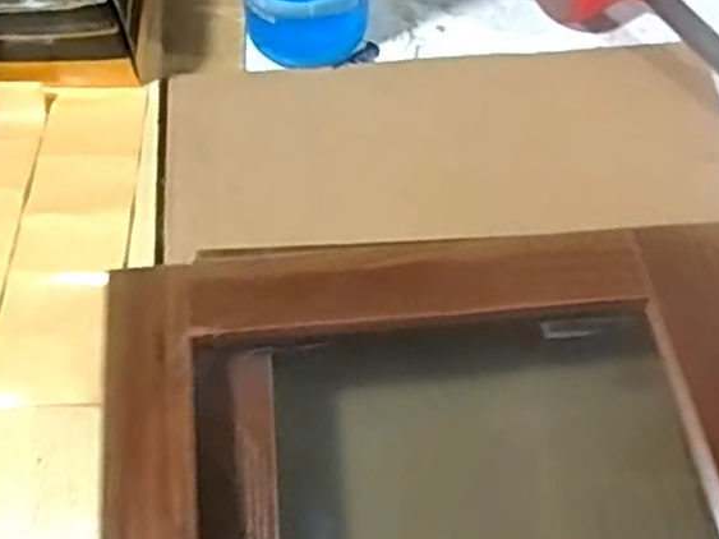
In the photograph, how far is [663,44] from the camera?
2.384 ft

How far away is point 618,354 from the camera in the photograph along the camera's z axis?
542 millimetres

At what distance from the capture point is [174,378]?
17.71 inches

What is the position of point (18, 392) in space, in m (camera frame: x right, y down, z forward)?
(-0.224, 0.081, 0.560)

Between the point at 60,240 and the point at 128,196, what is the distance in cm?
5.8

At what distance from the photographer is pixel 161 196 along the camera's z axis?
641 millimetres

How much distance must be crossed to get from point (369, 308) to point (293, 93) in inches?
10.79

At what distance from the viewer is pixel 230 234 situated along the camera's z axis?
63.4cm

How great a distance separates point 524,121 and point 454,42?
0.322 feet

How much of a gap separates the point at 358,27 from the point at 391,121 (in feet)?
0.273

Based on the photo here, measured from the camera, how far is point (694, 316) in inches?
19.36

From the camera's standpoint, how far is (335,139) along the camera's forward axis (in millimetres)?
683

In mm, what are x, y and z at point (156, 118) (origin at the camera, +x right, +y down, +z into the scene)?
(-159, -117, 671)

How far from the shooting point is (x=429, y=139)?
683 mm

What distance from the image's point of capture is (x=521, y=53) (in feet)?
2.371

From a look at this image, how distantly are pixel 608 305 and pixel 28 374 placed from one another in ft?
1.210

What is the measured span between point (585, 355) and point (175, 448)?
26.3 cm

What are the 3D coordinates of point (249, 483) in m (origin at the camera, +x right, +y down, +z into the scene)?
(-0.059, 0.114, 0.456)
